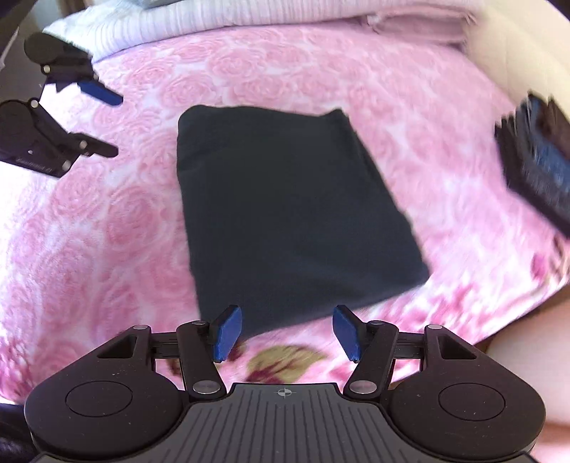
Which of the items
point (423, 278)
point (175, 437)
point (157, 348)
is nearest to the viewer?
point (175, 437)

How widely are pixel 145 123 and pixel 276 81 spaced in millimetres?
240

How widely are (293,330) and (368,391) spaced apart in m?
0.192

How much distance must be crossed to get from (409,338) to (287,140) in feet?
0.917

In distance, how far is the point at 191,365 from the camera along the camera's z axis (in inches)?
2.66

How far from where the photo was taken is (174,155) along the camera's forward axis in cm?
34.2

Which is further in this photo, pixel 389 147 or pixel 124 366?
pixel 389 147

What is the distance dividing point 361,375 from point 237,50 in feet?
2.012

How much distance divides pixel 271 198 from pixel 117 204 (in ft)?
0.695

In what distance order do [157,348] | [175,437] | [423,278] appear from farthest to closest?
1. [423,278]
2. [157,348]
3. [175,437]

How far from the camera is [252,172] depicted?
287mm

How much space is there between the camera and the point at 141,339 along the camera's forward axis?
0.078 metres

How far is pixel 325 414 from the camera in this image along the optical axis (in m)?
0.049

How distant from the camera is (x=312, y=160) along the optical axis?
0.959 feet

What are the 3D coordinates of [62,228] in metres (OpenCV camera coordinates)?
(-0.303, -0.029, 0.301)

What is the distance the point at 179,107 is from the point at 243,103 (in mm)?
109

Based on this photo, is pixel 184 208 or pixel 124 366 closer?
pixel 124 366

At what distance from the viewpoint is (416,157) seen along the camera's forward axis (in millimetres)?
340

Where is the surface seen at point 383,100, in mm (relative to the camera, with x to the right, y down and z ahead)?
(206, -273, 413)

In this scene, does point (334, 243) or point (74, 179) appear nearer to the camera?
point (334, 243)

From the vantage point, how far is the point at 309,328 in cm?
24.1

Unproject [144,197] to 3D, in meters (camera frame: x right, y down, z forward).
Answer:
(-0.165, -0.066, 0.316)

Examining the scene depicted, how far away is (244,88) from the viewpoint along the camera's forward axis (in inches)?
15.84
